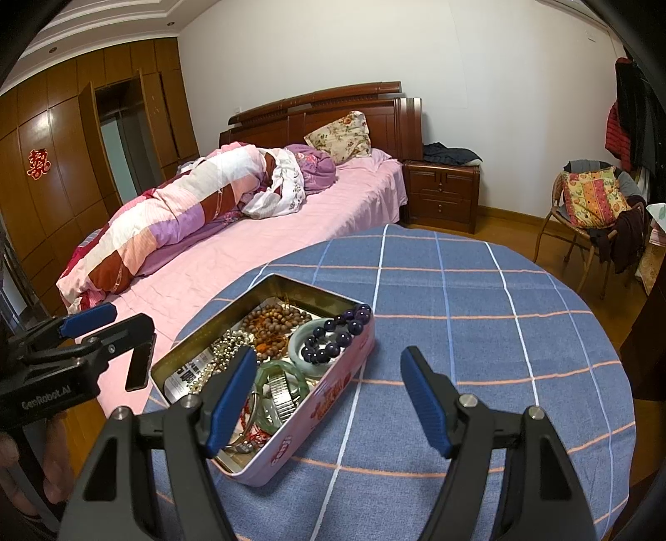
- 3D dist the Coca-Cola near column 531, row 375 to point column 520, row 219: Not visible
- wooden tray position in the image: Not in this picture
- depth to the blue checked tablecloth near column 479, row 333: 24.3 centimetres
